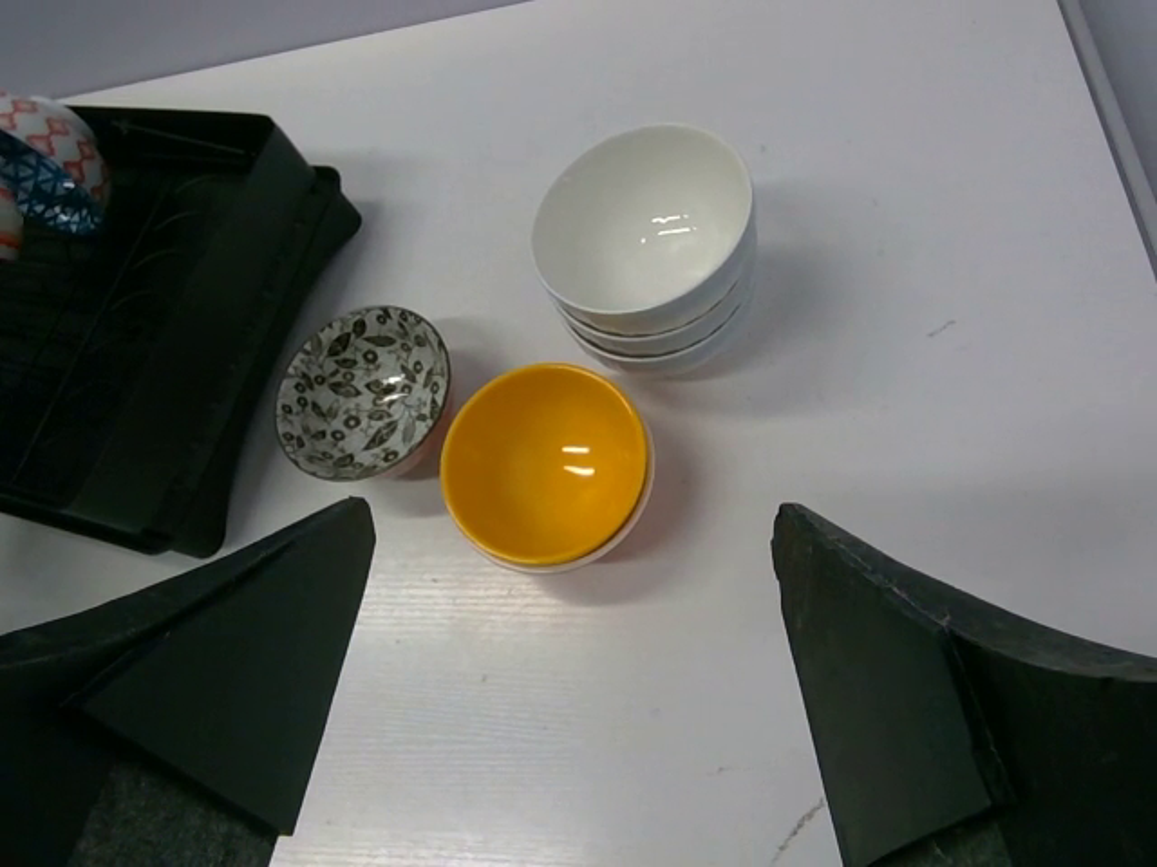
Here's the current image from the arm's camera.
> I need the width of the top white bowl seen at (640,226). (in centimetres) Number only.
11.5
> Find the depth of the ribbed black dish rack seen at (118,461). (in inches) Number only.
15.6
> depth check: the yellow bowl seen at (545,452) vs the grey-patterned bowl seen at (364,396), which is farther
grey-patterned bowl
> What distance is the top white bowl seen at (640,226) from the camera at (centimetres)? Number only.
40.2
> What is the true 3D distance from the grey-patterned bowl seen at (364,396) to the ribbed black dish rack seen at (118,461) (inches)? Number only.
5.7
